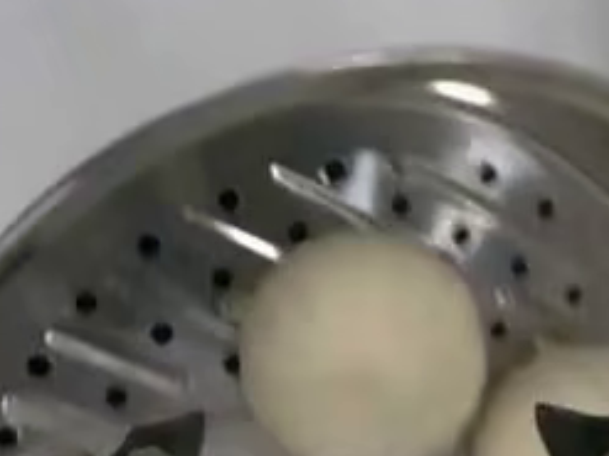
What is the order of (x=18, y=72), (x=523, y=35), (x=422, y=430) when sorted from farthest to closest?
1. (x=523, y=35)
2. (x=18, y=72)
3. (x=422, y=430)

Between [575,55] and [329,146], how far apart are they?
9.74 inches

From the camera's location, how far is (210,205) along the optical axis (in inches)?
9.85

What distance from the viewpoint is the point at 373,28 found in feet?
1.375

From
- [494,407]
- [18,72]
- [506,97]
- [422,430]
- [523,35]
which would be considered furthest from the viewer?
[523,35]

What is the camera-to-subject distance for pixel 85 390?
0.246m

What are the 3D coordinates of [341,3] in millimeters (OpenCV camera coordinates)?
(19, -114, 414)

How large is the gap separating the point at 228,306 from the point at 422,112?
88mm

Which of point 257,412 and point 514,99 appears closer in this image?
point 514,99

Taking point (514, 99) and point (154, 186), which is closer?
point (514, 99)

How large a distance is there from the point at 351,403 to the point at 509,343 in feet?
0.259

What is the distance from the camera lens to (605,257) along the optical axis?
0.286 meters

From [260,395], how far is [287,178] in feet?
0.220

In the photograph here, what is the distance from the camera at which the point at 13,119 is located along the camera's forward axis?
0.380 metres

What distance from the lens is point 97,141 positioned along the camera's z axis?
1.276 feet

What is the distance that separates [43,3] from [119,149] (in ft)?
0.769

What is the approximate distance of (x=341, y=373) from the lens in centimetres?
22.8

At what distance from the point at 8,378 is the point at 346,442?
0.328 feet

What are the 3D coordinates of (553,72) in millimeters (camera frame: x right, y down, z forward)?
(60, -37, 194)

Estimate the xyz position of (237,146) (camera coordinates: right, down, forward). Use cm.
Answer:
(-2.0, -2.5, 24.9)

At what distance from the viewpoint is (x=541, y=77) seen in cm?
19.5

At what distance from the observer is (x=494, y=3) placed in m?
0.434
